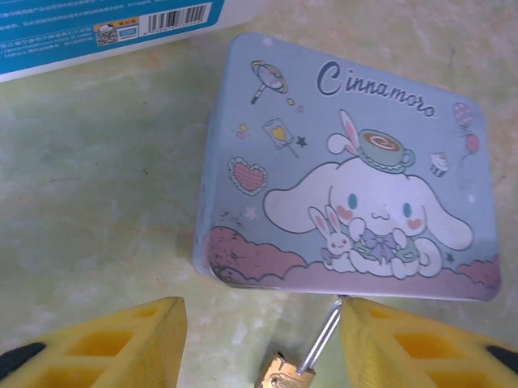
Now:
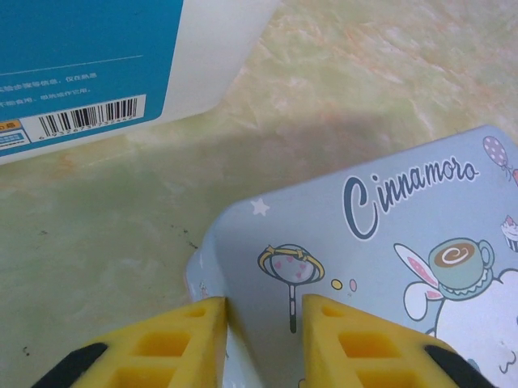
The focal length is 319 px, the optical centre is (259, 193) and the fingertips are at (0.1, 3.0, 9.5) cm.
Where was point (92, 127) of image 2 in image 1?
[174, 27]
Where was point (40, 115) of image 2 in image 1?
[150, 14]
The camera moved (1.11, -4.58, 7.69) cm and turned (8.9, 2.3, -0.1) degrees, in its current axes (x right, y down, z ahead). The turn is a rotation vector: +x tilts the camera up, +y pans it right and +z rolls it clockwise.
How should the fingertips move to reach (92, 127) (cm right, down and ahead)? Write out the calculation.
Match in image 1: (174, 27)
Lens distortion: small
With the camera's turn undone = (174, 27) rotated by (-8.9, -2.3, 0.1) degrees = (166, 84)
Parallax in x = 166 - 92 = 74 px
Pixels from centre = 166 - 259 = -93 px
Depth = (focal length × move right - pixels from centre × move ahead) / parallax = (319 × 1.11 - (-93) × 7.69) / 74 = (354.09 - (-715.17)) / 74 = 1069.26 / 74 = 14.4 cm
Right of the camera = (x - centre x) × depth / focal length = (92 - 259) × 14.4 / 319 = -7.5 cm
Down from the camera = (y - centre y) × depth / focal length = (127 - 193) × 14.4 / 319 = -3.0 cm
Offset = (right, down, depth) - fingertips = (-7.5, -3.0, 14.4) - (0.1, 3.0, 9.5) = (-7.6, -6.0, 4.9) cm
Would closing now pinch that exact spot? no
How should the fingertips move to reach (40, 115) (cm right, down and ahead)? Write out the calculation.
Match in image 1: (150, 14)
Lens distortion: small
With the camera's turn undone = (150, 14) rotated by (-8.9, -2.3, 0.1) degrees = (144, 72)
Parallax in x = 144 - 40 = 104 px
Pixels from centre = 144 - 259 = -115 px
Depth = (focal length × move right - pixels from centre × move ahead) / parallax = (319 × 1.11 - (-115) × 7.69) / 104 = (354.09 - (-884.35)) / 104 = 1238.44 / 104 = 11.9 cm
Right of the camera = (x - centre x) × depth / focal length = (40 - 259) × 11.9 / 319 = -8.2 cm
Down from the camera = (y - centre y) × depth / focal length = (115 - 193) × 11.9 / 319 = -2.9 cm
Offset = (right, down, depth) - fingertips = (-8.2, -2.9, 11.9) - (0.1, 3.0, 9.5) = (-8.3, -5.9, 2.4) cm
Would closing now pinch that exact spot? no
